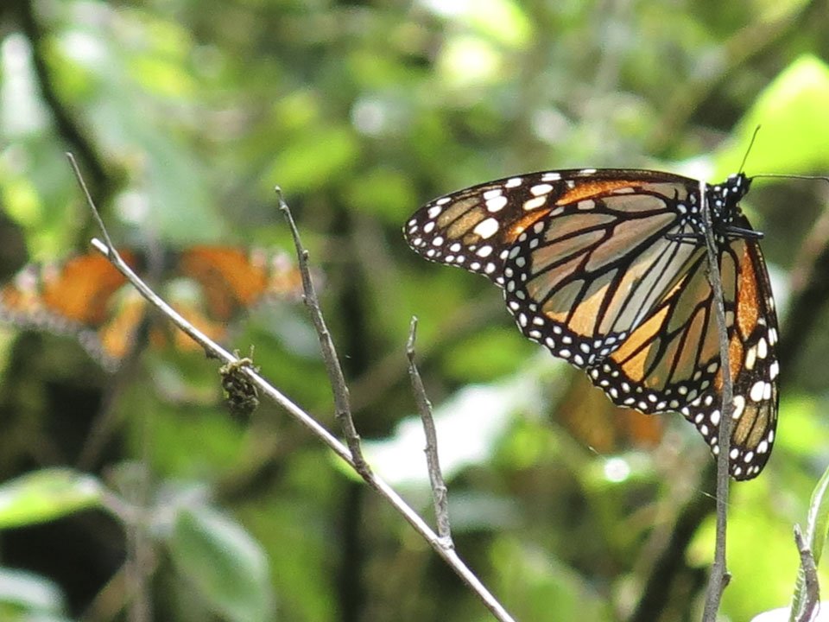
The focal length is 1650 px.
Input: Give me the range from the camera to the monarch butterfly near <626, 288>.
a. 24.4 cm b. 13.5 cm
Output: a
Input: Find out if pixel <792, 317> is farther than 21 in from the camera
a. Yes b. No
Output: b
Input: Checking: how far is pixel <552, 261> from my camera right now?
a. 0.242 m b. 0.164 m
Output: a
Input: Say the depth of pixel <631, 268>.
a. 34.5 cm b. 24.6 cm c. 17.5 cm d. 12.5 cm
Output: b
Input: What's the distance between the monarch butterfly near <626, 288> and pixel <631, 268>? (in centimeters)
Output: 0.4 cm
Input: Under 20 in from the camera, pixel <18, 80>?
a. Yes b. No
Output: a
